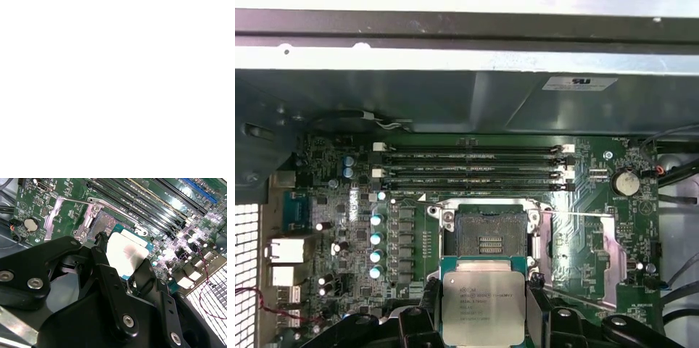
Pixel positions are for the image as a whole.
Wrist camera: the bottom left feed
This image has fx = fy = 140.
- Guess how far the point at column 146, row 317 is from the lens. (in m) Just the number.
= 0.078
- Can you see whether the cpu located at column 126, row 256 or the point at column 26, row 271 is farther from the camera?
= cpu located at column 126, row 256
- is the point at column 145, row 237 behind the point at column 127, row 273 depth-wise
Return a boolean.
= true
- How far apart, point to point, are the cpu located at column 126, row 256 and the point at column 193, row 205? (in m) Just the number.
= 0.130
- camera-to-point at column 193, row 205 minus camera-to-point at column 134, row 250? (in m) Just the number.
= 0.050
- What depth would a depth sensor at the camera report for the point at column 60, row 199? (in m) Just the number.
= 0.147
